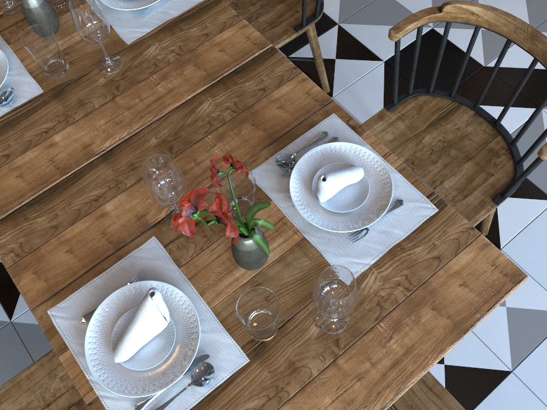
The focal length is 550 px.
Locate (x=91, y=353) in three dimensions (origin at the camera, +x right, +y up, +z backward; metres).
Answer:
(-0.36, -0.29, -1.10)

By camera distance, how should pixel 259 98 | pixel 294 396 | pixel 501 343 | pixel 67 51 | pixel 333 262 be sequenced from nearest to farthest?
1. pixel 294 396
2. pixel 333 262
3. pixel 259 98
4. pixel 67 51
5. pixel 501 343

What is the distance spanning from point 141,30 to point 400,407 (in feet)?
3.89

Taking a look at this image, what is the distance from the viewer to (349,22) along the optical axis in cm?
252

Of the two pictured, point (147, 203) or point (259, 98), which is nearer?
point (147, 203)

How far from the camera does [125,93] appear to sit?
142 cm

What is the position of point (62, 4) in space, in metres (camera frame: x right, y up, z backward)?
(-0.60, 0.57, -1.57)

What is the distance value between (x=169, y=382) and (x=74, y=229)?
1.37 feet

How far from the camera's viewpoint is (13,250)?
4.04 ft

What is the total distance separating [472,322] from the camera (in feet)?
3.62

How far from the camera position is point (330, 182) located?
3.68 feet

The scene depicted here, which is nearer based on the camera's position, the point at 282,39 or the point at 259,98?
the point at 259,98

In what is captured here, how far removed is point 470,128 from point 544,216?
614 mm

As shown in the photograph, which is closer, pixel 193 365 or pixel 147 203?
pixel 193 365

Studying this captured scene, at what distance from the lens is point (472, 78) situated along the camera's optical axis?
91.9 inches

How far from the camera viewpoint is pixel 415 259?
1.17 metres

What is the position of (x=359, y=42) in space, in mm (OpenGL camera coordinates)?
(386, 732, -2458)

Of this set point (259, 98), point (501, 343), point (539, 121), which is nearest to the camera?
point (259, 98)

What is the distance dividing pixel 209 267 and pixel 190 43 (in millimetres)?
653

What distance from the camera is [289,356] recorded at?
1092 mm

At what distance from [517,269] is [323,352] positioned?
44 centimetres

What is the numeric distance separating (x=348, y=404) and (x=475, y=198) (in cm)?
77

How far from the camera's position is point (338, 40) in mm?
2470
